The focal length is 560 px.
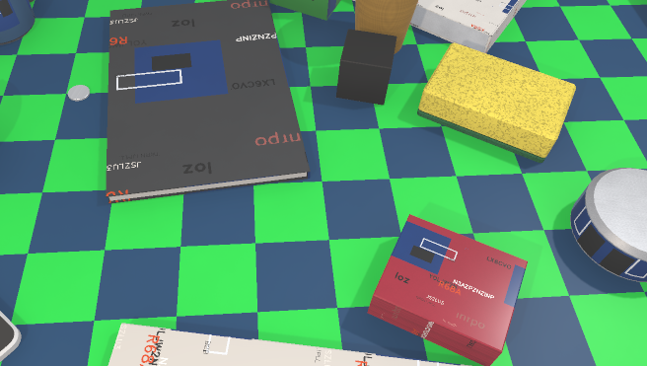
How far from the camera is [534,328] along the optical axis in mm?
391

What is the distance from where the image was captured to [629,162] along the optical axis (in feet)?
1.61

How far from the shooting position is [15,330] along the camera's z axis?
0.35 m

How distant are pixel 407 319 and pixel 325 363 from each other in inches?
2.43

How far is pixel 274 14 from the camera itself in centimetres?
58.6

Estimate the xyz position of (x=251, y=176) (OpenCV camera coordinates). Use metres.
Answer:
(-0.057, -0.005, 0.443)

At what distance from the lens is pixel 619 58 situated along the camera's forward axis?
574mm

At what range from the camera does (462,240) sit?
1.299 feet

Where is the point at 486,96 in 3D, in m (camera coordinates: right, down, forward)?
(0.138, -0.073, 0.483)

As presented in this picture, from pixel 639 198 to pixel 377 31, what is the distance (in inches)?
10.23

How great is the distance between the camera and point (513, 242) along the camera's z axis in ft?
1.42

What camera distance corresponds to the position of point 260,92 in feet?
1.64

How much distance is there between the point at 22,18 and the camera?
528 mm

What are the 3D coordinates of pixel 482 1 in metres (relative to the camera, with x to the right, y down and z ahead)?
(0.160, -0.182, 0.577)
